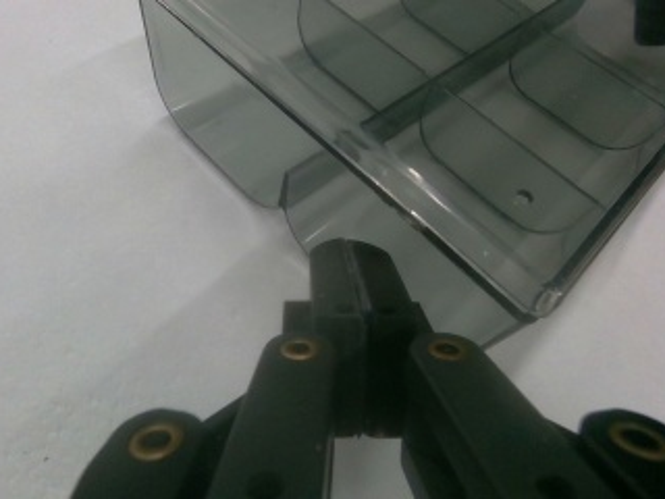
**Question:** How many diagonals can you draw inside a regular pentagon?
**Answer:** A regular pentagon has five diagonals.

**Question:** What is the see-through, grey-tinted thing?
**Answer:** a plastic container with compartments

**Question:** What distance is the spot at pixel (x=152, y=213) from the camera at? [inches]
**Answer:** About 5.0 inches

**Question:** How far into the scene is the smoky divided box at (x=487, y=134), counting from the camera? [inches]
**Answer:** About 6.6 inches

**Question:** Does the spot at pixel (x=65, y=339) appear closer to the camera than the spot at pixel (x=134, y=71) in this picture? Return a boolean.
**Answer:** True

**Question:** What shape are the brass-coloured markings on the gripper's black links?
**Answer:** small round rings

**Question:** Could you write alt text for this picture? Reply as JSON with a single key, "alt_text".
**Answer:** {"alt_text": "A black robotic gripper with its fingers closed in front of a see-through grey plastic container on a white surface."}

